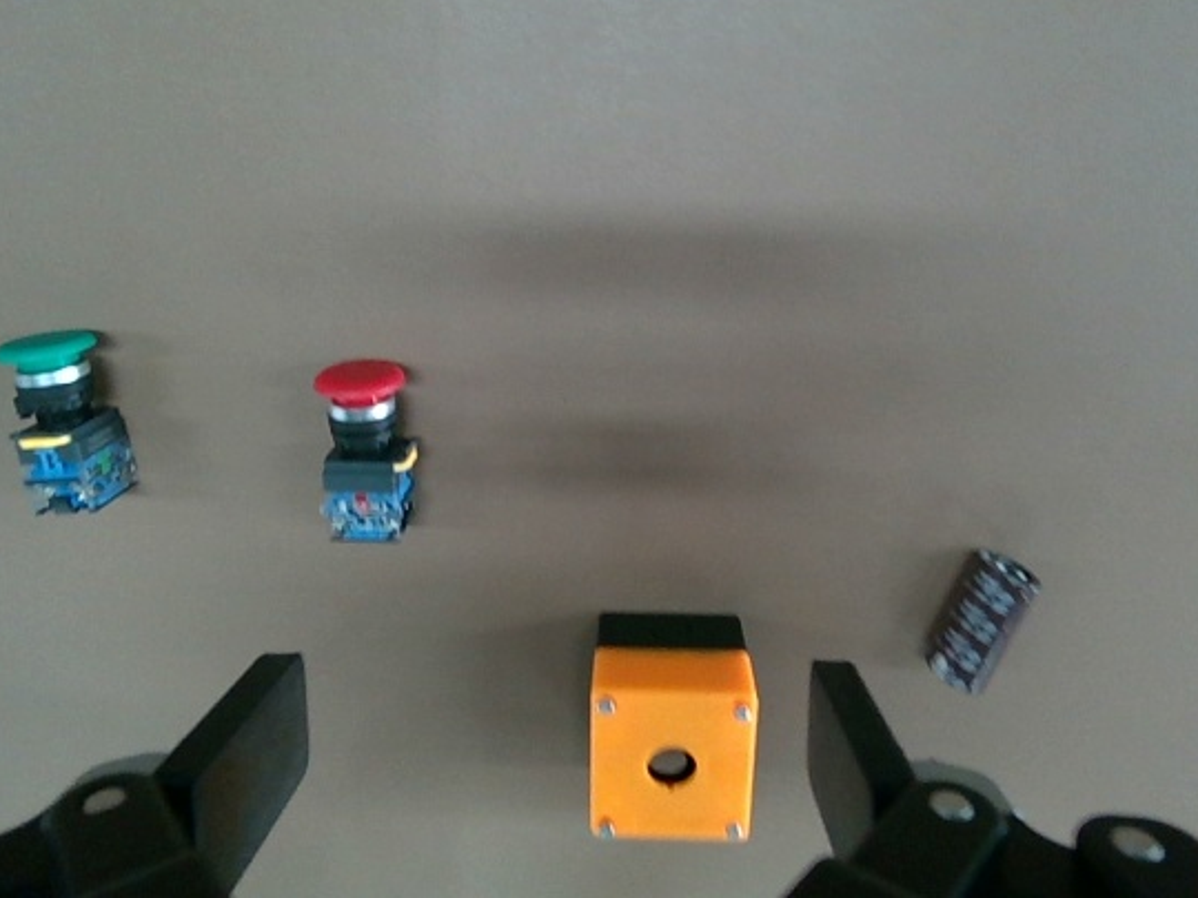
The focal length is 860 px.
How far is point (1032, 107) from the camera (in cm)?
35.6
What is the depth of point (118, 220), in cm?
37.7
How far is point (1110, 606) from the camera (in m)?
0.42
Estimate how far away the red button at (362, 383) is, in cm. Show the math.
Actual size ≈ 3.9 cm
Edge pixels: (313, 383), (404, 383)
Size in the image = 404 − 313 = 91 px
Depth = focal length × actual size / size in the image = 860 × 3.9 / 91 = 36.9 cm
